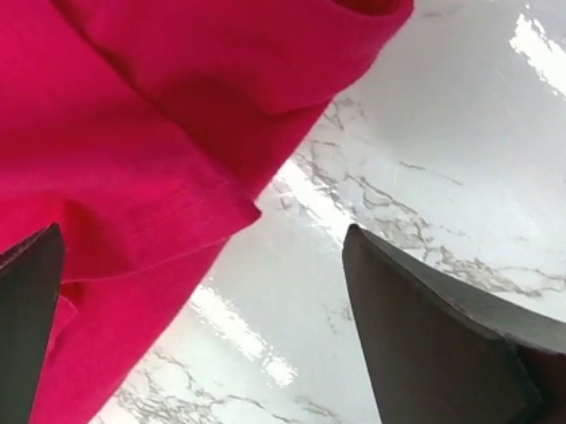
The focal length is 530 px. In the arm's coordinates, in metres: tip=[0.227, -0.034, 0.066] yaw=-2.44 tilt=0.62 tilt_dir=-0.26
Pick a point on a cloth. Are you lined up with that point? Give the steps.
Cloth: at (32, 38)
Where the gripper would land if lowered vertically: (229, 207)
Offset right in the picture ~ -0.084 m
Offset up in the picture ~ 0.048 m
Picture right, in the arm's axes = (cos(yaw), sin(yaw)) = (cos(-2.44), sin(-2.44)) = (-0.764, -0.645)
Picture up, in the arm's axes = (-sin(yaw), cos(yaw)) = (0.645, -0.764)
Move = offset right * picture right + offset up * picture up = -0.084 * (-0.764, -0.645) + 0.048 * (0.645, -0.764) = (0.095, 0.018) m
Goal = tip + move = (0.227, -0.034) + (0.095, 0.018) = (0.322, -0.016) m
Distance to move = sqrt(0.095**2 + 0.018**2) = 0.097 m
Lined up (within 0.02 m)? 0.097 >= 0.02, so no
